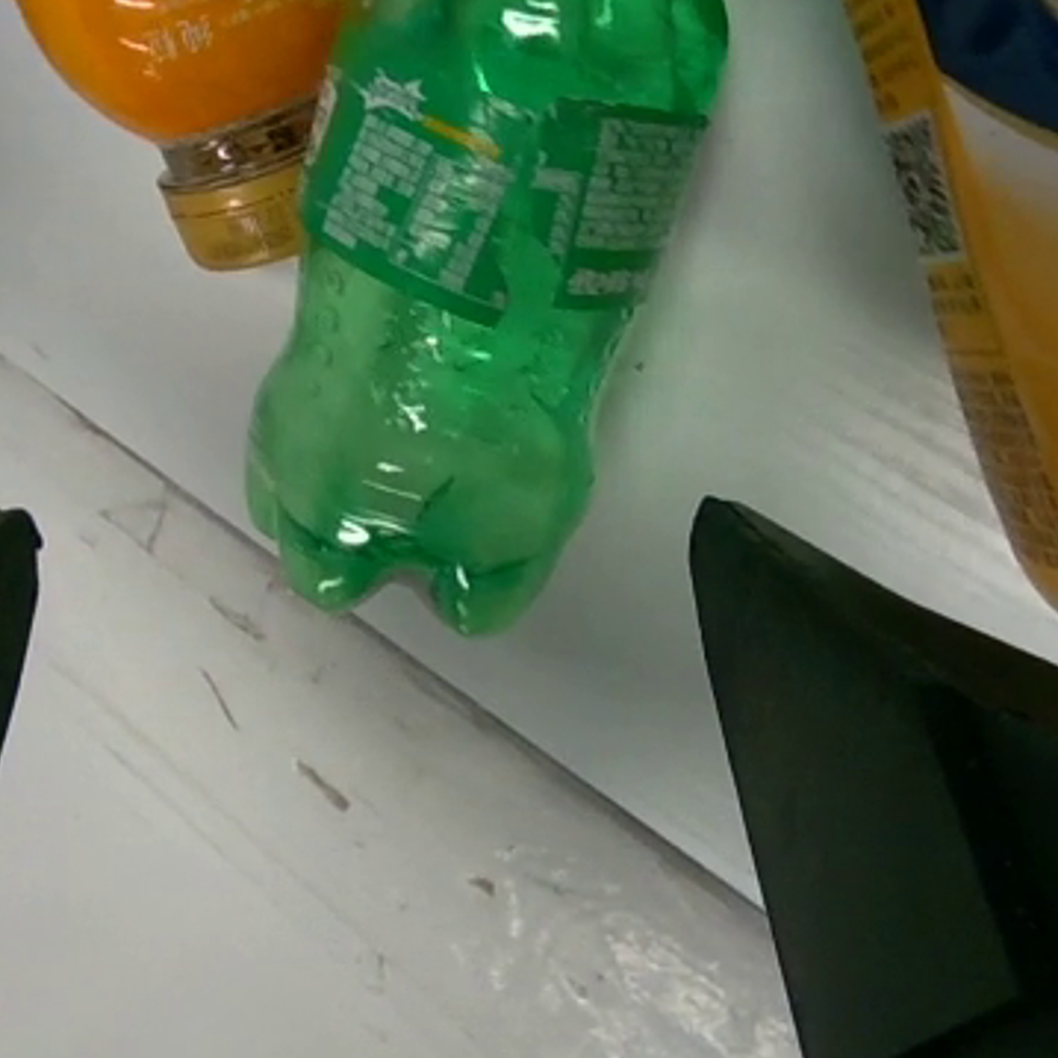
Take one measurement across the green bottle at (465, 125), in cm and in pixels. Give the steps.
Physical span ≈ 5.8 cm
Edge pixels: (327, 86), (684, 188)
Span in the image = √((684 − 327)² + (188 − 86)²) = 371 px
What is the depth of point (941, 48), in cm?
12.8
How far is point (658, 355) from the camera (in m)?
0.221
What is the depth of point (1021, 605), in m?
0.196
